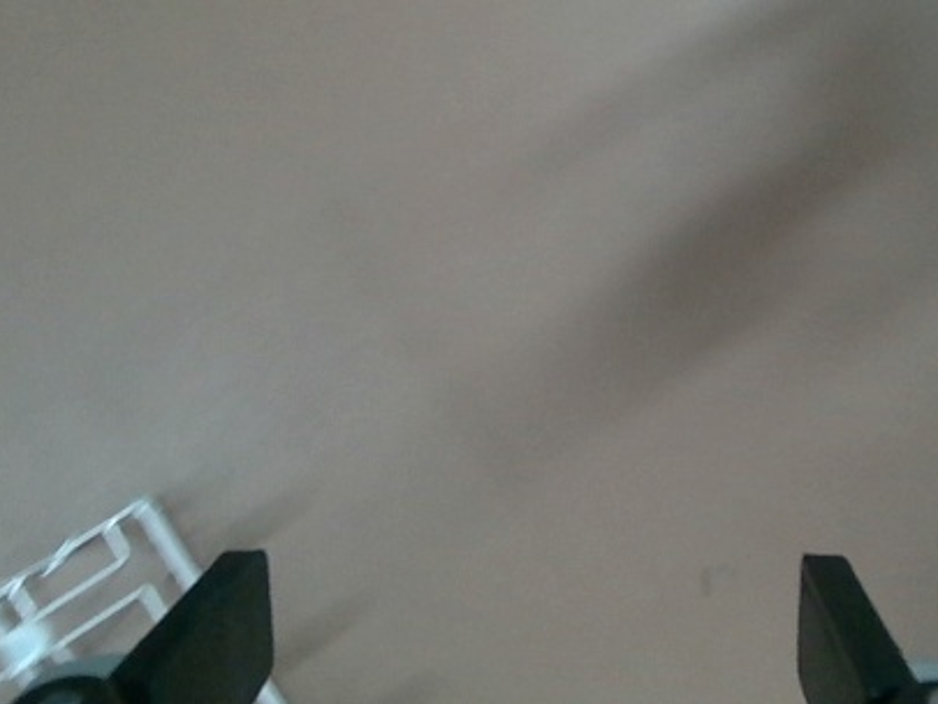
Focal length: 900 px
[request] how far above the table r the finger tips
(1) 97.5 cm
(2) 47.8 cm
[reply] (2)
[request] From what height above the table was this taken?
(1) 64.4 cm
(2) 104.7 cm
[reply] (1)
